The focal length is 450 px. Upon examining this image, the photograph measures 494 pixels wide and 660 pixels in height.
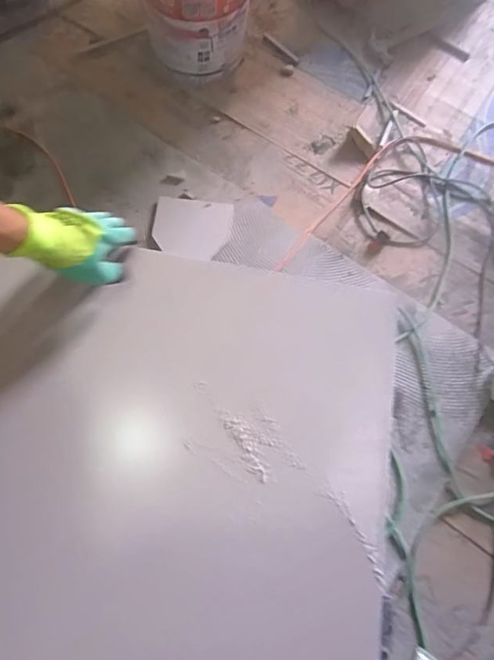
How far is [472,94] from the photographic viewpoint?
1.179 m

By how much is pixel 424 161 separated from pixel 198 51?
24.56 inches

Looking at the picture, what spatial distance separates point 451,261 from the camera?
1051 millimetres

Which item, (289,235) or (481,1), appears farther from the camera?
(481,1)

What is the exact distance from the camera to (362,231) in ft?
3.530

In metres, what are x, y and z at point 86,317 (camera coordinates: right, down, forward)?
(-0.220, -0.019, 0.598)

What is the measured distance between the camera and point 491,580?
0.880m

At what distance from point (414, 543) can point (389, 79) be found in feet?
3.639

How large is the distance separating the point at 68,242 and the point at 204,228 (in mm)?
590

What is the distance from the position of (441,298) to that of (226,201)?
1.784 ft

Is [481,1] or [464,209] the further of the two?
[481,1]

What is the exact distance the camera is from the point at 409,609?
34.27 inches

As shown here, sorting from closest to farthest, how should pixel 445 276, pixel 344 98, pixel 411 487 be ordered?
pixel 411 487 < pixel 445 276 < pixel 344 98

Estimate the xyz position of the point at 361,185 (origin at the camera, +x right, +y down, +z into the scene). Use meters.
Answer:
(0.280, -0.360, 1.101)

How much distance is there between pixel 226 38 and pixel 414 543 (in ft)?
3.888

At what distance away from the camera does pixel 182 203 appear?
1.059 metres

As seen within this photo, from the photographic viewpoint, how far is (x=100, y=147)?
109.2cm

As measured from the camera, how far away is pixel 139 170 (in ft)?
3.529

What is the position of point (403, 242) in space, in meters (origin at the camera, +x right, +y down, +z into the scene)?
(0.367, -0.209, 1.070)

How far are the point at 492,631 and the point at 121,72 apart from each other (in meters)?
1.506

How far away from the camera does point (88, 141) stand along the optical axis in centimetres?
109.2

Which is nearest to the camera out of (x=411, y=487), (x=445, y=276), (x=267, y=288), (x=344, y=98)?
(x=267, y=288)
